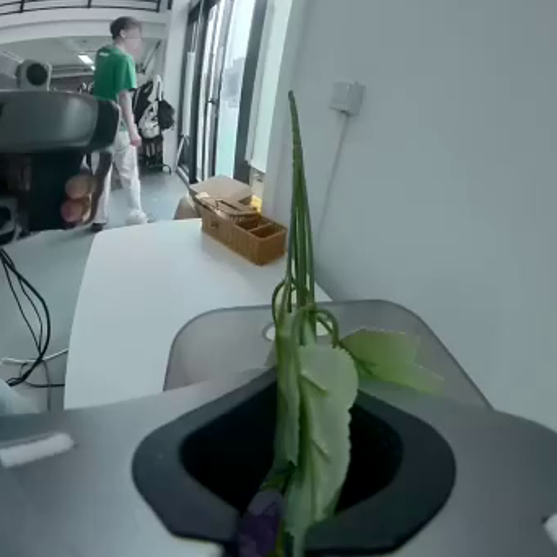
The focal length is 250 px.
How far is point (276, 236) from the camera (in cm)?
70.6
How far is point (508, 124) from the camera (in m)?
0.349
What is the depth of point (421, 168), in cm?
51.9
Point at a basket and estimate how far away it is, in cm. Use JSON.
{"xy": [238, 227], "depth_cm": 70.2}
